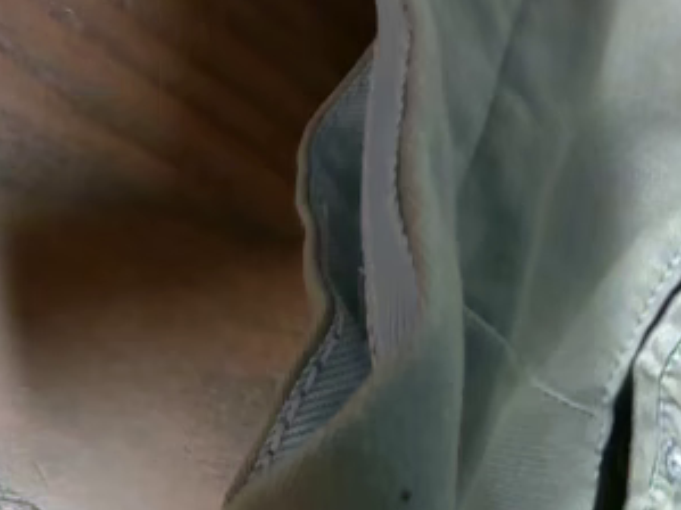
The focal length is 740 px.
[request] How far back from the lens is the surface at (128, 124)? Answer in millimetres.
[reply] 128 millimetres
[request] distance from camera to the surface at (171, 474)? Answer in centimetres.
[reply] 13.9 centimetres
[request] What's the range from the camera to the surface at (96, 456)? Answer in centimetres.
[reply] 13.4 centimetres
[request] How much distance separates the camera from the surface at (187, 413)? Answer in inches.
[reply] 5.4 inches
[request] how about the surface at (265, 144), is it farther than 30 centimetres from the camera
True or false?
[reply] False
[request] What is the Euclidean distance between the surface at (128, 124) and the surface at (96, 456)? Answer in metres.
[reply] 0.059 metres
